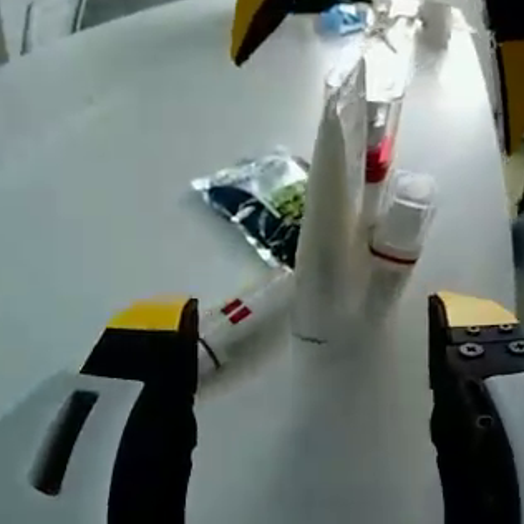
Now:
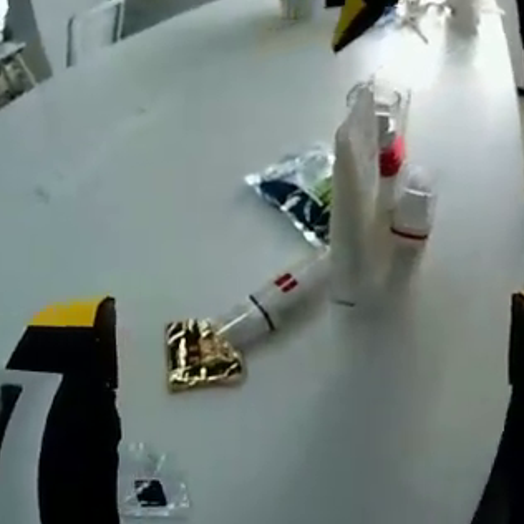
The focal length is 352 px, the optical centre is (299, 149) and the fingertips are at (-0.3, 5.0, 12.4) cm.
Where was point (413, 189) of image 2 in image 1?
[405, 200]
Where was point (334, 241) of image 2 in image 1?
[303, 255]
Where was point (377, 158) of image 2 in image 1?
[364, 157]
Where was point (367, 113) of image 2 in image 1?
[359, 98]
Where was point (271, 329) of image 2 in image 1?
[216, 366]
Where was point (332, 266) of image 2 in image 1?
[296, 288]
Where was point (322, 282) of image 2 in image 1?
[282, 309]
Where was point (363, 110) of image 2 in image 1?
[356, 93]
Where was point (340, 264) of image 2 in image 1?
[308, 285]
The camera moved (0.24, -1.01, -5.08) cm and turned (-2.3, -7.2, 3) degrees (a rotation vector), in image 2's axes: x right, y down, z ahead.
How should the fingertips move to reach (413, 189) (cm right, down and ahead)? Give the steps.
Same point in image 1: (405, 200)
Lens distortion: small
Corrected for the turn = (405, 200) rotated by (2.3, 7.2, -3) degrees = (457, 181)
Parallax in x = 457 - 413 = 44 px
Pixels from centre = 457 - 299 = 158 px
Depth = (focal length * move right - pixels from centre * move ahead) / parallax = (352 * 0.24 - 158 * (-5.08)) / 44 = (84.48 - (-802.64)) / 44 = 887.12 / 44 = 20.2 cm
Right of the camera ≈ 6.8 cm
Down from the camera ≈ 2.4 cm
Offset = (right, down, depth) - fingertips = (6.8, 2.4, 20.2) - (-0.3, 5.0, 12.4) = (7.1, -2.6, 7.8) cm
If I closed now, would that point be between the fingertips? no
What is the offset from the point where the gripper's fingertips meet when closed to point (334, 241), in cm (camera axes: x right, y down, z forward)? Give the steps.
Same point in image 1: (303, 255)
Lens distortion: small
Corrected for the turn = (303, 255) rotated by (2.3, 7.2, -3) degrees = (352, 239)
Parallax in x = 352 - 334 = 18 px
Pixels from centre = 352 - 299 = 53 px
Depth = (focal length * move right - pixels from centre * move ahead) / parallax = (352 * 0.24 - 53 * (-5.08)) / 18 = (84.48 - (-269.24)) / 18 = 353.72 / 18 = 19.7 cm
Right of the camera ≈ 2.0 cm
Down from the camera ≈ 5.3 cm
Offset = (right, down, depth) - fingertips = (2.0, 5.3, 19.7) - (-0.3, 5.0, 12.4) = (2.3, 0.3, 7.3) cm
If I closed now, would that point be between the fingertips? no
